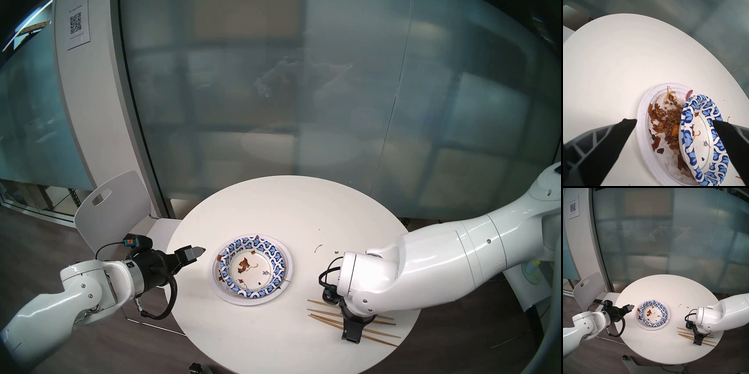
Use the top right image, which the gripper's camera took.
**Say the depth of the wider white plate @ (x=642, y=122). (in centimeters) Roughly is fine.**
It's 23 centimeters away.

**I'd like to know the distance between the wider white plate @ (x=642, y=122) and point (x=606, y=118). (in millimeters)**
approx 61 millimeters

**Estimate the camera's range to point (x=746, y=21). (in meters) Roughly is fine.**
It's roughly 0.65 meters from the lens.

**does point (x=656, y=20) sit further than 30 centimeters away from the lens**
Yes

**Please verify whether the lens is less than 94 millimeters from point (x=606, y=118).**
No

